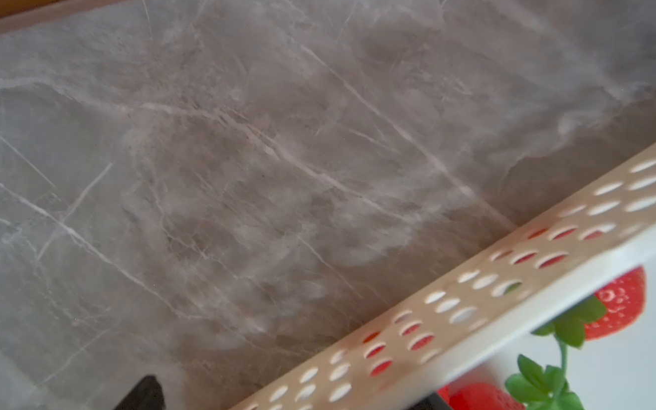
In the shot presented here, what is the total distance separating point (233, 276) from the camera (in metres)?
0.163

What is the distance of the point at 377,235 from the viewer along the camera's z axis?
0.163 meters

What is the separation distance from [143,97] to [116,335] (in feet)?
0.390

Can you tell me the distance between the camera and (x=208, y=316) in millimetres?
162

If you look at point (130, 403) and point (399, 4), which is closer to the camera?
point (130, 403)

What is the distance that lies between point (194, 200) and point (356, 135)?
8.7cm

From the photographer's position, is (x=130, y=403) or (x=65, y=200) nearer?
(x=130, y=403)

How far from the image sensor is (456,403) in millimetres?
145

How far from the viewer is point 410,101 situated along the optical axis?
16.5cm

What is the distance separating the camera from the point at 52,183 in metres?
0.166

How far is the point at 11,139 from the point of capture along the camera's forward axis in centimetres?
16.7

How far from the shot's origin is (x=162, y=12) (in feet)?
0.557

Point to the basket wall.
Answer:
(487, 281)

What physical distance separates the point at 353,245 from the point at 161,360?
0.366ft

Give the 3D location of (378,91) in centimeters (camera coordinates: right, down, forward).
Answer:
(2.3, -5.1, 16.6)

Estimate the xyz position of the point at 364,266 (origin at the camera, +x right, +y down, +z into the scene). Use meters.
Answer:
(0.016, 0.027, 0.162)

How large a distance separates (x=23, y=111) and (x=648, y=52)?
310mm
